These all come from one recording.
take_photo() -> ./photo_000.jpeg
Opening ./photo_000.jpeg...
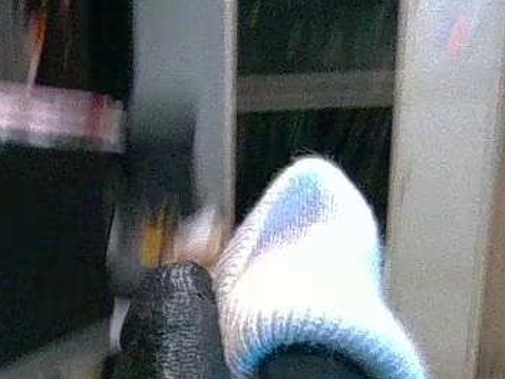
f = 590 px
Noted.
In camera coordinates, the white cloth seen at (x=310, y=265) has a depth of 8.2 cm.
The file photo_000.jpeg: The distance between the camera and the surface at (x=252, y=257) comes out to 9.2 cm.
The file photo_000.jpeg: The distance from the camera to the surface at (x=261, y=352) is 6.8 cm.
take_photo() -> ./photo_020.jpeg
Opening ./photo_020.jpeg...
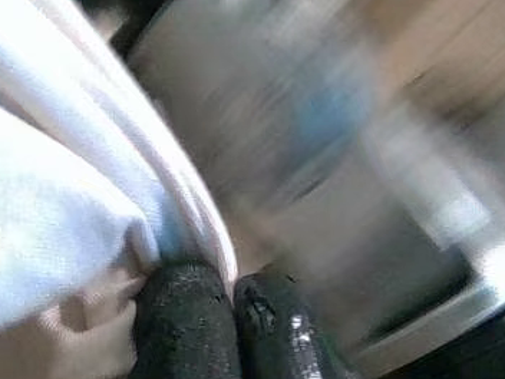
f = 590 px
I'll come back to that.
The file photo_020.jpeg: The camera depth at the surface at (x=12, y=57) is 7.3 cm.
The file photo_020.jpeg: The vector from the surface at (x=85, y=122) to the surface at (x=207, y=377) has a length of 3.8 cm.
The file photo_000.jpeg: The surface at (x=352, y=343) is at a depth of 6.8 cm.
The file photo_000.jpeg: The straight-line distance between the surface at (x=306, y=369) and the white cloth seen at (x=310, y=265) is 2.1 cm.
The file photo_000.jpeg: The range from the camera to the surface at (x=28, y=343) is 77.9 cm.
